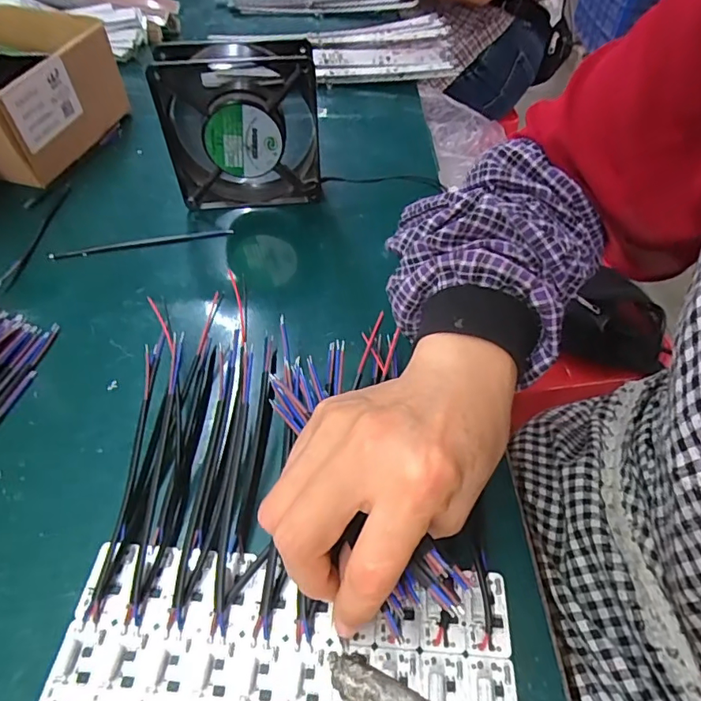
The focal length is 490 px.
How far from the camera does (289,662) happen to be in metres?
0.215

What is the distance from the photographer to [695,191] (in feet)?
0.858

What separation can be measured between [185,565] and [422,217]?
0.843 ft

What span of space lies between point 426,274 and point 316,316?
10.3 cm

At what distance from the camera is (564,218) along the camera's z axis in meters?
0.304

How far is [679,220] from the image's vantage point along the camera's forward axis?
278mm

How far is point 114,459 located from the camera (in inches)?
11.14

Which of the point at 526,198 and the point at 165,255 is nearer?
the point at 526,198

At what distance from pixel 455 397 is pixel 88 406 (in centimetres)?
22.7

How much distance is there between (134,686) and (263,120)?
36.3 centimetres

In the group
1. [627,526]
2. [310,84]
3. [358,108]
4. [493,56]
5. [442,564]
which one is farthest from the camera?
[493,56]

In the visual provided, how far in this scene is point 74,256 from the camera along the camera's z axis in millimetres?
394

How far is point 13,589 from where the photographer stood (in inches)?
9.38

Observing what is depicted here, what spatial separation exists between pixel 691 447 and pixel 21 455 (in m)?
0.337

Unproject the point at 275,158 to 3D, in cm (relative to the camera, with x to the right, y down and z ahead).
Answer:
(-6.2, -15.8, 40.6)

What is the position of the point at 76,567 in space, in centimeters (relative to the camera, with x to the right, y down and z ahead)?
(-13.5, 10.7, 24.3)

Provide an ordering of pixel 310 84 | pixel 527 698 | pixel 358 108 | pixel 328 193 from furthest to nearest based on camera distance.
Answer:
pixel 358 108, pixel 328 193, pixel 310 84, pixel 527 698

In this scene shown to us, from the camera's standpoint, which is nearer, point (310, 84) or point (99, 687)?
point (99, 687)

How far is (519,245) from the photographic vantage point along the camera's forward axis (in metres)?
0.276

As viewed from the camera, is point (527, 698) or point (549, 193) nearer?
point (527, 698)

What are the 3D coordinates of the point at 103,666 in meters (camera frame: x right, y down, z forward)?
(-0.108, 0.138, 0.215)

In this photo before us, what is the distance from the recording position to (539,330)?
27.2 centimetres

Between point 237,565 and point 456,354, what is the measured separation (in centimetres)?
15.0
